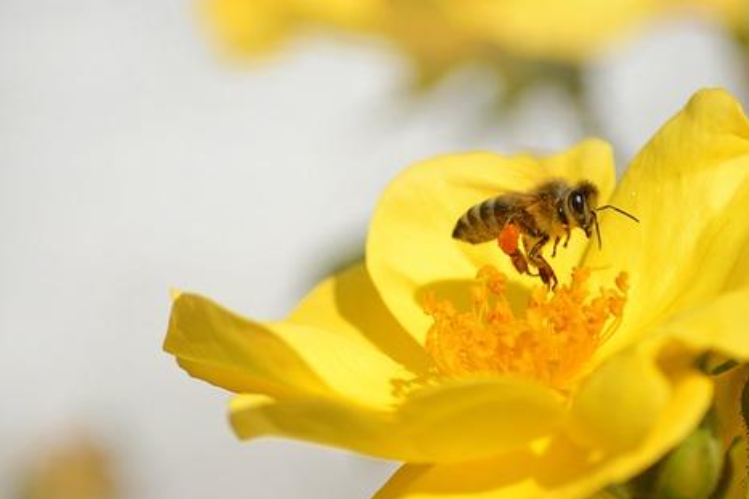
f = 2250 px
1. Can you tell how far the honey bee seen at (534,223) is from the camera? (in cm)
17.8 centimetres.
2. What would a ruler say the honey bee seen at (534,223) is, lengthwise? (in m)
0.014 metres.
